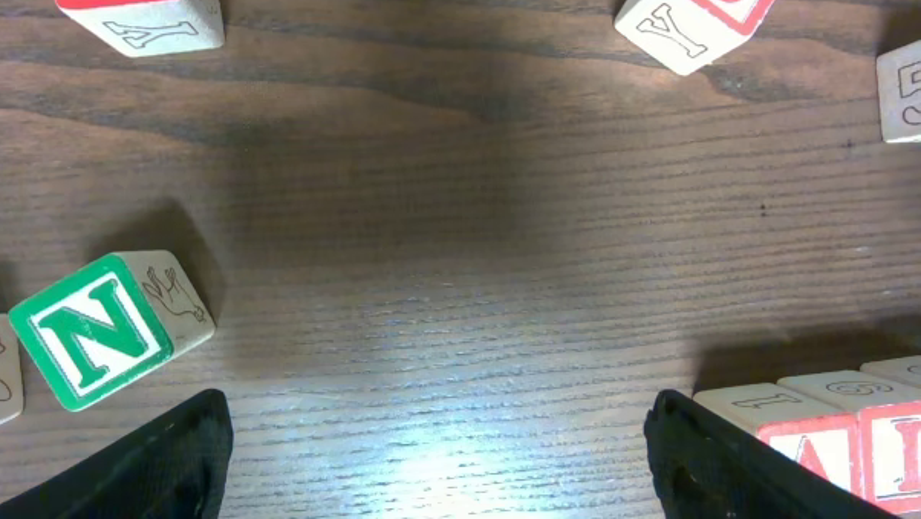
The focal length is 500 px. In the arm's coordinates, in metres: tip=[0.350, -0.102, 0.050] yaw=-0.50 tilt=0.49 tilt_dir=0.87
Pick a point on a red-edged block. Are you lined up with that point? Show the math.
Red-edged block: pixel (862, 394)
Where the gripper would land: (410, 358)
Error right in the picture ≈ 0.132 m
Error up in the picture ≈ -0.009 m
Picture right, in the arm's axes = (cos(yaw), sin(yaw)) = (cos(-0.50), sin(-0.50)) = (0.878, -0.479)
Picture up, in the arm's axes = (-sin(yaw), cos(yaw)) = (0.479, 0.878)
Move = error right × picture right + error up × picture up = 0.132 × (0.878, -0.479) + (-0.009) × (0.479, 0.878) = (0.112, -0.071) m
Target = tip + move = (0.350, -0.102) + (0.112, -0.071) = (0.462, -0.173) m
Length of the move = √(0.112² + (-0.071)²) = 0.133 m
Lined up (within 0.02 m)? 0.133 ≥ 0.02, so no
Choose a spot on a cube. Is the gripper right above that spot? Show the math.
Cube: pixel (695, 8)
Where the gripper would land: (410, 358)
Error right in the picture ≈ 0.074 m
Error up in the picture ≈ 0.098 m
Picture right, in the arm's axes = (cos(yaw), sin(yaw)) = (cos(-0.50), sin(-0.50)) = (0.878, -0.479)
Picture up, in the arm's axes = (-sin(yaw), cos(yaw)) = (0.479, 0.878)
Move = error right × picture right + error up × picture up = 0.074 × (0.878, -0.479) + 0.098 × (0.479, 0.878) = (0.112, 0.051) m
Target = tip + move = (0.350, -0.102) + (0.112, 0.051) = (0.462, -0.051) m
Length of the move = √(0.112² + 0.051²) = 0.123 m
Lined up (within 0.02 m)? 0.123 ≥ 0.02, so no
